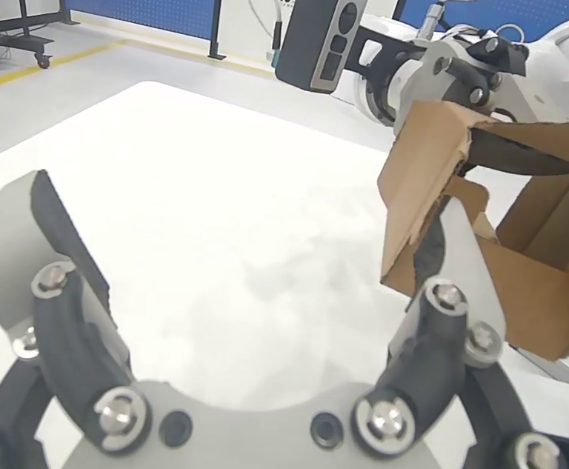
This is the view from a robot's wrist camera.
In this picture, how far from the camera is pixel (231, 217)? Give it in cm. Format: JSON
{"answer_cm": 45.1}
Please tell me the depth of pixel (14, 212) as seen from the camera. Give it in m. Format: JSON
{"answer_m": 0.081}
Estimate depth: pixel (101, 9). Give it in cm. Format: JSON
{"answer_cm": 287.5}
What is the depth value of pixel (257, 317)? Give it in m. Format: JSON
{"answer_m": 0.353}
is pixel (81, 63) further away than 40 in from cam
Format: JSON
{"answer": true}
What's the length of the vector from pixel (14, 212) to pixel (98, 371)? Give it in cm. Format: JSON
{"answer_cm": 4.6}
